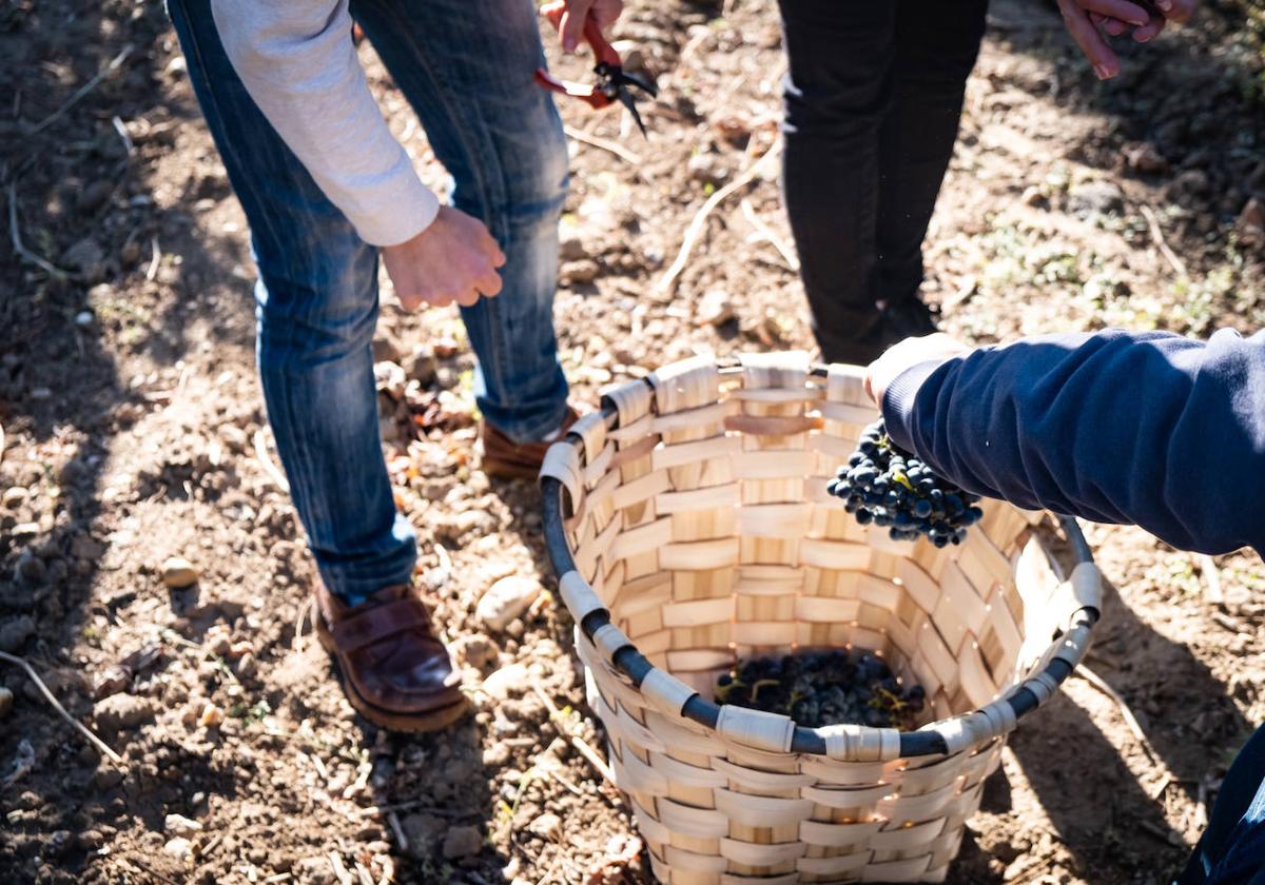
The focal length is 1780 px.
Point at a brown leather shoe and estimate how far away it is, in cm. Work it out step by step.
Pixel: (391, 660)
Edge pixels: (318, 583), (447, 725)
Size in pixels = √((447 - 318)² + (725 - 583)²) = 192 px
Physical size ≈ 21.9 cm
Distance from the camera = focal length · physical size / size in pixels = 1780 · 21.9 / 192 = 203.0 cm
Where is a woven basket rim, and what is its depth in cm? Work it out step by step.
Pixel: (821, 738)
Edge pixels: (551, 563), (1049, 695)
Size in pixels = √((1049 - 551)² + (695 - 563)²) = 515 px
Physical size ≈ 47.9 cm
Distance from the camera = focal length · physical size / size in pixels = 1780 · 47.9 / 515 = 165.6 cm
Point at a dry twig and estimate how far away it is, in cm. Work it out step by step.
Pixel: (707, 211)
Edge pixels: (656, 289), (778, 139)
Size in pixels = √((778 - 656)² + (289 - 139)²) = 193 px
Physical size ≈ 29.0 cm
Distance from the camera = focal length · physical size / size in pixels = 1780 · 29.0 / 193 = 267.5 cm
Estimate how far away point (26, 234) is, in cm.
264.7
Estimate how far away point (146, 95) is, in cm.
290.6
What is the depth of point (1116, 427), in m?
1.428
